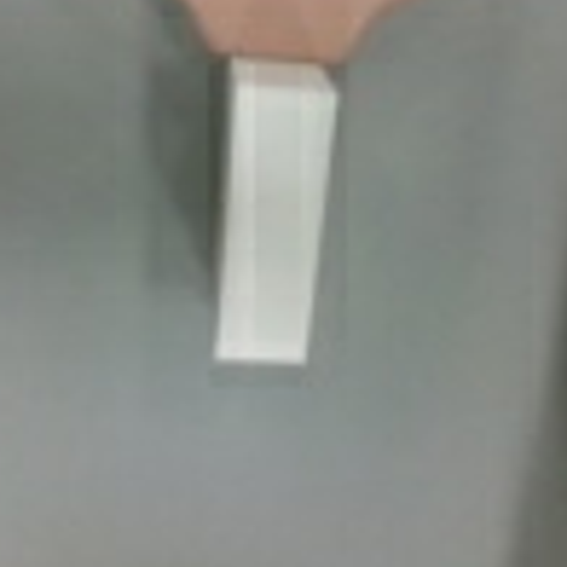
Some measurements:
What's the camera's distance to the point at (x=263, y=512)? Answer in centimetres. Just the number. 24.7
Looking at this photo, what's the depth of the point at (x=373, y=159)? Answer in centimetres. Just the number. 21.5
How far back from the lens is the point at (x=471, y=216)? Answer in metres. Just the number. 0.223
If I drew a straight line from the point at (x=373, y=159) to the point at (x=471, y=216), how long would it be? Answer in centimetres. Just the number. 3.0
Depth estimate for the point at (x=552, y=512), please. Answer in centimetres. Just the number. 25.6
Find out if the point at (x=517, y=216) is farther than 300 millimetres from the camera no
